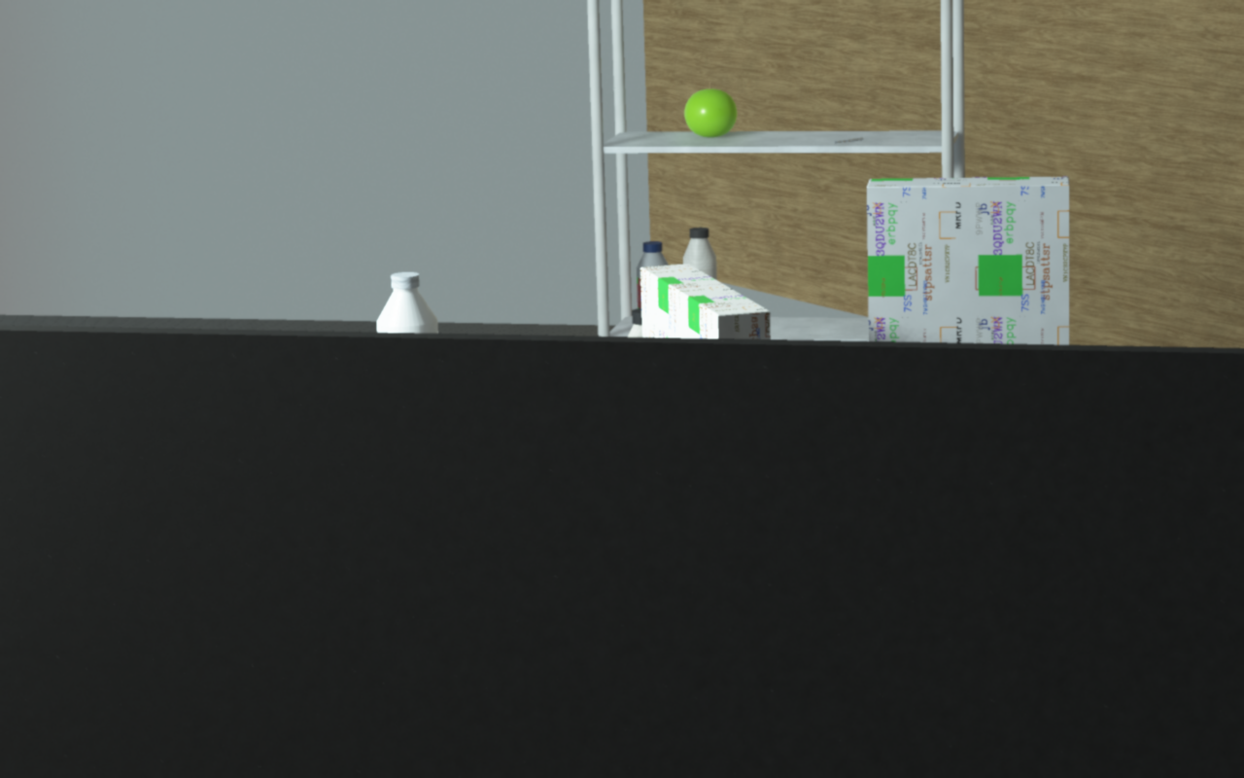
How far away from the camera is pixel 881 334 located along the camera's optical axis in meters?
3.001

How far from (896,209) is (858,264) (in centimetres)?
468.5

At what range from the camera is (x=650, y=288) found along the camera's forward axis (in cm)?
301.1

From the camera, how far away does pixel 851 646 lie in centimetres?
235.9

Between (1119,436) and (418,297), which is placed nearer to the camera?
(1119,436)

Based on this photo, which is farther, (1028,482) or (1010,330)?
(1010,330)

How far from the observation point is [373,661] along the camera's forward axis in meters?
2.461

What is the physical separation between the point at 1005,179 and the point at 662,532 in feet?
2.559

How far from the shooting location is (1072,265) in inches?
273.52

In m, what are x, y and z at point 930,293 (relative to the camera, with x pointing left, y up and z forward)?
(-0.310, 0.096, 2.985)

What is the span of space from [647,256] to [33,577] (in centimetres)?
215.6

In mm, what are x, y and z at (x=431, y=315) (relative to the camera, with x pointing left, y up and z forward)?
(207, 80, 3231)

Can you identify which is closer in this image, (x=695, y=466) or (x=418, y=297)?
(x=695, y=466)

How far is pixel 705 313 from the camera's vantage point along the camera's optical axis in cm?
282.4

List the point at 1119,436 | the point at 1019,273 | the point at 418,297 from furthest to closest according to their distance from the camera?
1. the point at 418,297
2. the point at 1019,273
3. the point at 1119,436

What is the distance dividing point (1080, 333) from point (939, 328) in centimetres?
403.8

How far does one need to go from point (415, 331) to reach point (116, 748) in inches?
31.45

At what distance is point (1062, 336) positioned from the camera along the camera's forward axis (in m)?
2.977

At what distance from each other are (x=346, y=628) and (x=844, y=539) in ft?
1.403

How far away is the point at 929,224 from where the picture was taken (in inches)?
116.94

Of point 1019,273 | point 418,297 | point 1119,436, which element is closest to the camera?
point 1119,436

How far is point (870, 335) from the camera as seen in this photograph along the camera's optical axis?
3003 millimetres

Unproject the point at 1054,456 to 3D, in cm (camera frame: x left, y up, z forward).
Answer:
(-33.3, -5.2, 228.6)
